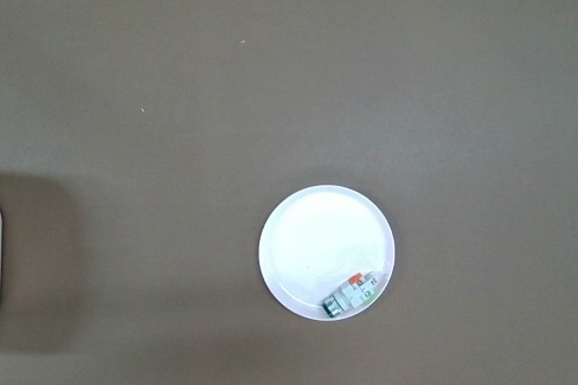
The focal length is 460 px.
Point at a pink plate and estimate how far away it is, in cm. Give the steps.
Location: (310, 246)
Opposite edges: (258, 252), (395, 252)
Apparent span = 395 − 258 = 137 px
True span ≈ 18.6 cm
Depth = focal length × true span ÷ apparent span = 460 × 18.6 ÷ 137 = 62.5 cm
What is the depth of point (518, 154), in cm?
62.6
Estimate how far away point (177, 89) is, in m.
0.633
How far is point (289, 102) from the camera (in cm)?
63.0
